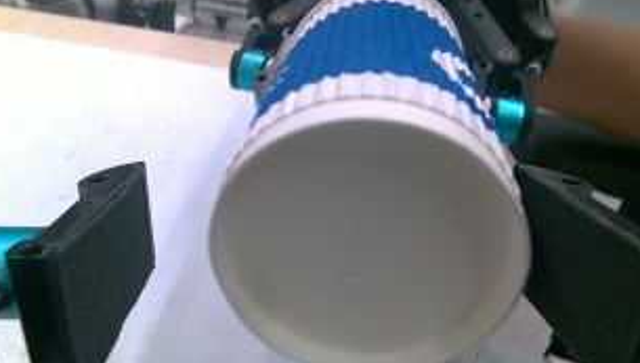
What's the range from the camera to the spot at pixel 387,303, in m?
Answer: About 0.086 m from the camera.
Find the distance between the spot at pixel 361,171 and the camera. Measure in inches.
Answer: It's about 3.0 in away.
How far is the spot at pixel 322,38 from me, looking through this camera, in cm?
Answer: Around 11.0 cm.
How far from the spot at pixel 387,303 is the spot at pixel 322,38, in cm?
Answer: They're about 6.3 cm apart.
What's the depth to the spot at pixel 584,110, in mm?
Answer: Approximately 320 mm.
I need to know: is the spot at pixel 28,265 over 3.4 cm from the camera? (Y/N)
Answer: Y.
